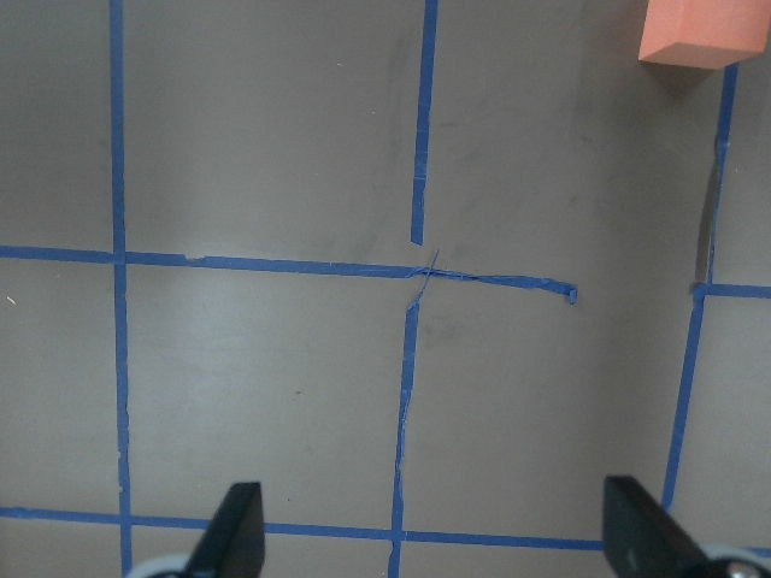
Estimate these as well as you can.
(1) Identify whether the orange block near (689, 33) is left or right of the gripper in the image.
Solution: right
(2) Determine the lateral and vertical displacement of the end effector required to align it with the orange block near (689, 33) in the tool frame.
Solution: right by 18.8 centimeters and up by 20.7 centimeters
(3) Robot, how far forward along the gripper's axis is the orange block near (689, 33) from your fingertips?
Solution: 23.7 centimeters
